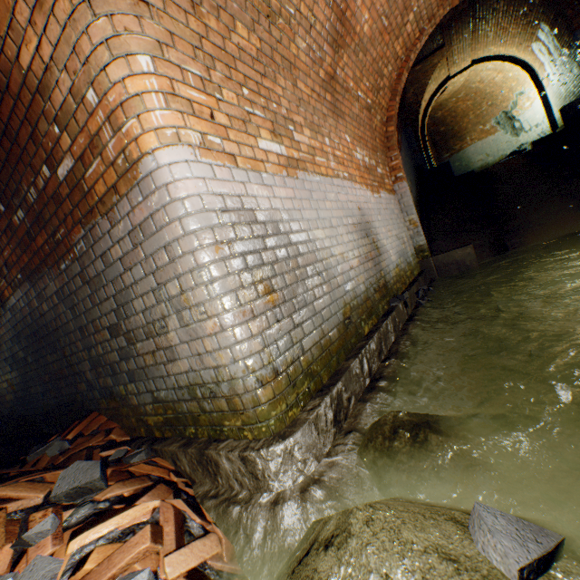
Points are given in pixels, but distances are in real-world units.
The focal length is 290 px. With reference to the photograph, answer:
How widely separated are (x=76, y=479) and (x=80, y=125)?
198 centimetres

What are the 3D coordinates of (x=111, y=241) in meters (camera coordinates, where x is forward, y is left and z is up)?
(1.88, 1.15, 0.31)

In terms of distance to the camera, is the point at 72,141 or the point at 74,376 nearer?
the point at 72,141

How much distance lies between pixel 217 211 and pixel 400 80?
18.1ft

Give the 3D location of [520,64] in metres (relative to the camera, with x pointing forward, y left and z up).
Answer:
(11.49, -9.14, 8.92)

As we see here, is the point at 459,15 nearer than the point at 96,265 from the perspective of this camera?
No

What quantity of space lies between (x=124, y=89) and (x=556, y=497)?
2.70m

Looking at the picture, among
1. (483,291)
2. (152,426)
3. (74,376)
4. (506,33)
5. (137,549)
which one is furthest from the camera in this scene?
(506,33)

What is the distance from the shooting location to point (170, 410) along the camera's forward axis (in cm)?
203

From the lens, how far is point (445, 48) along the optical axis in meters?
10.4

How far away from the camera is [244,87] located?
83.3 inches

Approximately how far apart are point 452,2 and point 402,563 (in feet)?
23.5

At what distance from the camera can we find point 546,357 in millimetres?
1929

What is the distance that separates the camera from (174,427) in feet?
6.74

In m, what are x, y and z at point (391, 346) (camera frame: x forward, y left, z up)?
(2.94, -1.03, -0.57)

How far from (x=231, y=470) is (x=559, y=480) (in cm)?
155

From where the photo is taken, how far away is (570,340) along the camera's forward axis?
2.77m

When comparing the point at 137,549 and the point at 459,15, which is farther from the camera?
the point at 459,15

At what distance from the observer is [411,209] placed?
5.66 metres

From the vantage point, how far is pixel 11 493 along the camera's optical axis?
1505mm

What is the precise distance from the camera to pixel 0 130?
2.10 meters

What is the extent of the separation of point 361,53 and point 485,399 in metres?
4.46

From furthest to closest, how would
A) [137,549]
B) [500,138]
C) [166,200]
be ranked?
[500,138]
[166,200]
[137,549]
